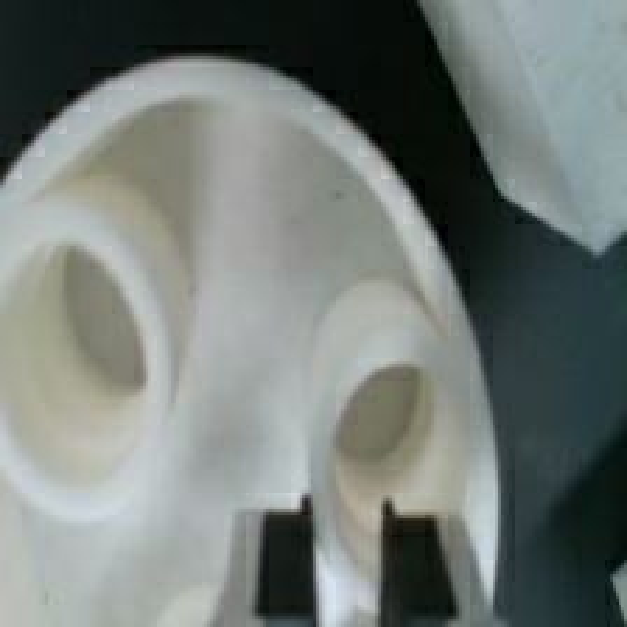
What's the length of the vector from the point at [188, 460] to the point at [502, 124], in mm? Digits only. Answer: 87
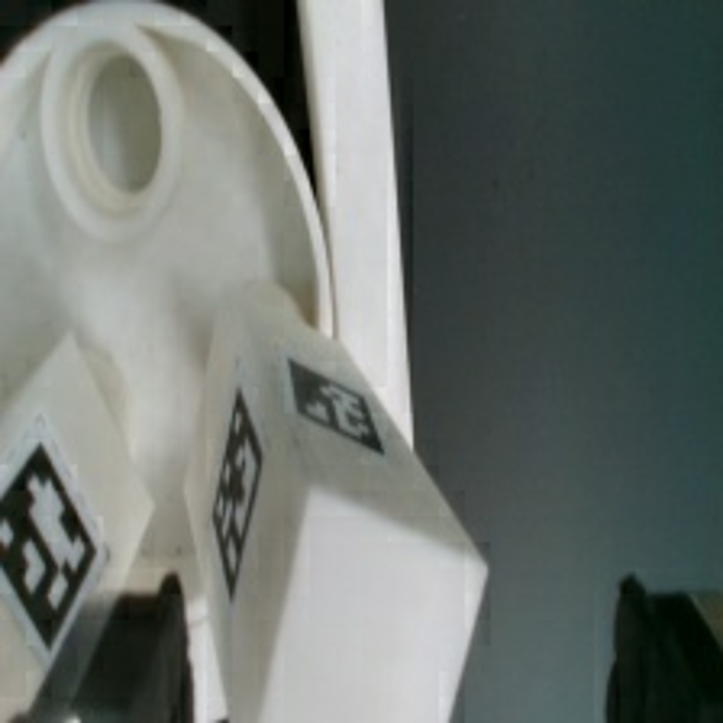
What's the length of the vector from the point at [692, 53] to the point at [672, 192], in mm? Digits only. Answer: 30
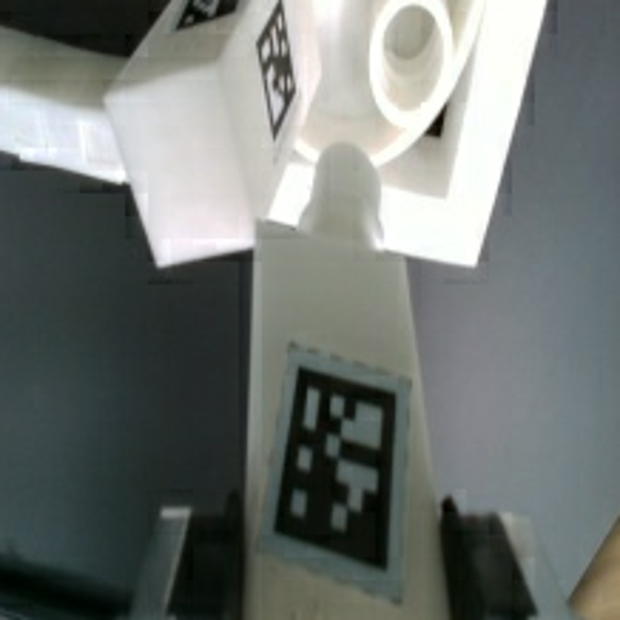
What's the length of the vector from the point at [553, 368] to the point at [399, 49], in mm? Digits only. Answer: 156
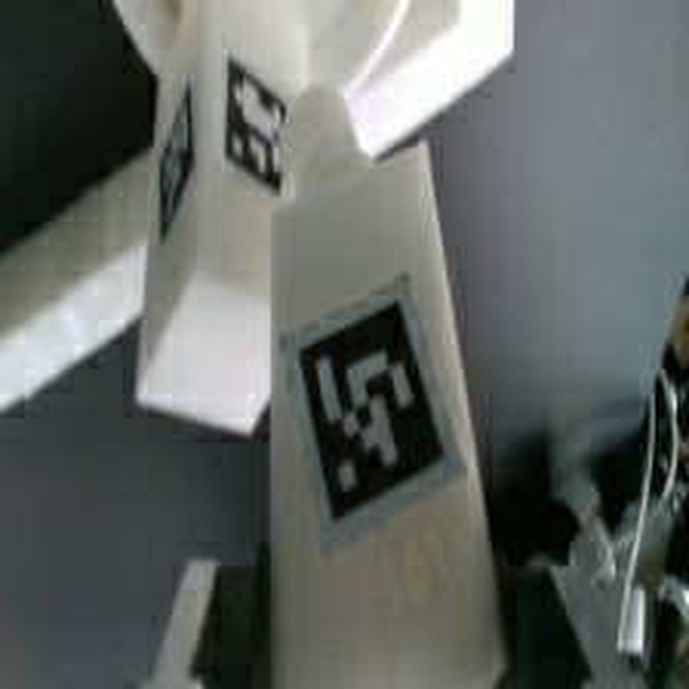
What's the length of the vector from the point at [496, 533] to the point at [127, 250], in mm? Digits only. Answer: 457
